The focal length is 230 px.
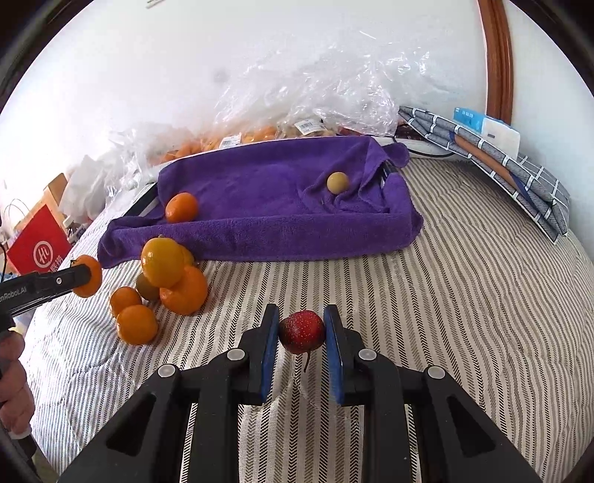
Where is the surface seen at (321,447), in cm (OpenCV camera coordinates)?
(1.0, 10.3, 8.8)

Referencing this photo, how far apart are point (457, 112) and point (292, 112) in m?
0.349

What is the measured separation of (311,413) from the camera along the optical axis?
0.103 metres

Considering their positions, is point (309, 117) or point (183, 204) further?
point (309, 117)

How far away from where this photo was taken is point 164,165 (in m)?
0.377

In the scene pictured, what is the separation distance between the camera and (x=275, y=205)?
0.244 meters

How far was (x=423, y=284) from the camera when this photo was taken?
0.154 meters

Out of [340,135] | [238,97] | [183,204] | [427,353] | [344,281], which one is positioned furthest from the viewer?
[238,97]

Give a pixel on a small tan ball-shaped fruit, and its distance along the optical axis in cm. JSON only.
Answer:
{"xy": [337, 182], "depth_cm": 23.1}

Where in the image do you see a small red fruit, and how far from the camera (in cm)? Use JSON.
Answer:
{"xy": [302, 331], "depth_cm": 10.5}

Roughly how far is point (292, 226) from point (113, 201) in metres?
0.379

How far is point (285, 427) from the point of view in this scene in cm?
9.8

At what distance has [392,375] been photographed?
0.208ft

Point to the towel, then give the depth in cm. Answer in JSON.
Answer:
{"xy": [247, 185], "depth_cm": 28.9}

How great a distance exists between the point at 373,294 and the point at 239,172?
0.896ft

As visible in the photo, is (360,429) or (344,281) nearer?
(360,429)

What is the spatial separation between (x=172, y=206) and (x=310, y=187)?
0.162 metres

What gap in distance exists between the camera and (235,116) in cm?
41.5

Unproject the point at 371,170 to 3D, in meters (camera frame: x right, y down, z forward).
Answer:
(0.078, -0.092, 0.237)

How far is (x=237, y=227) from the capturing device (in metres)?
0.176
